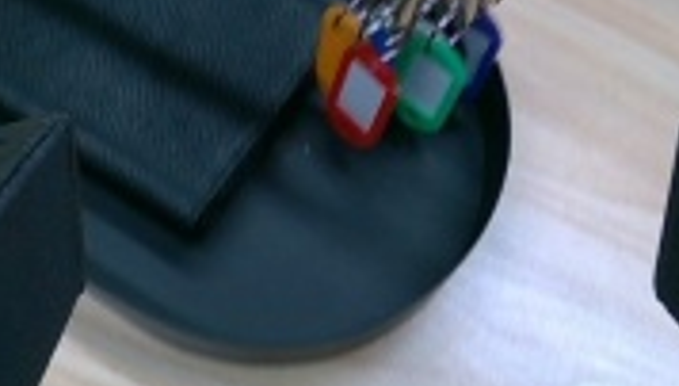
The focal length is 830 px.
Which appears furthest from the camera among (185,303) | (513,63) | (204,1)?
(513,63)

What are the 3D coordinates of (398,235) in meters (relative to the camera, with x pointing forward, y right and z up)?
(0.277, 0.019, -0.013)

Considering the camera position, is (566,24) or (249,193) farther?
(566,24)

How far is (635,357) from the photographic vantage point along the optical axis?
0.894ft

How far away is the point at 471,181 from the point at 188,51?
10.5 cm

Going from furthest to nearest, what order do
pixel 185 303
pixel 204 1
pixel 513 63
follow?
pixel 513 63 → pixel 204 1 → pixel 185 303

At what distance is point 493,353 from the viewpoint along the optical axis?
10.57 inches

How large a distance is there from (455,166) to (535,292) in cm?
4.9

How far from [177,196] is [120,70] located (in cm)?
5.0

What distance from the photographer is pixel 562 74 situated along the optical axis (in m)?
0.311

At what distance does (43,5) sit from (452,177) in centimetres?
15.2

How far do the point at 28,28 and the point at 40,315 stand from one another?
0.213m

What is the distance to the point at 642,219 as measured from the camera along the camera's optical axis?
0.291 metres

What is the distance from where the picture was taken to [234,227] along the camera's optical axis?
272 millimetres

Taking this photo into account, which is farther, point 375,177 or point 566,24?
point 566,24

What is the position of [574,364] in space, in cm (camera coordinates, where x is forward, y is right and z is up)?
(27.0, 7.4, -5.4)

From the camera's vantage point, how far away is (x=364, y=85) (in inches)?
10.42

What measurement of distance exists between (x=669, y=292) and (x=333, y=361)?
0.167m

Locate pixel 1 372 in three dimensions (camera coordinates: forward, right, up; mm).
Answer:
(77, -32, -17)

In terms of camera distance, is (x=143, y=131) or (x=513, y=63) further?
(x=513, y=63)

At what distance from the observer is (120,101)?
10.56 inches

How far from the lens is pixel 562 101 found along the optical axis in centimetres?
30.6

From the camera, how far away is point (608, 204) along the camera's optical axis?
292mm
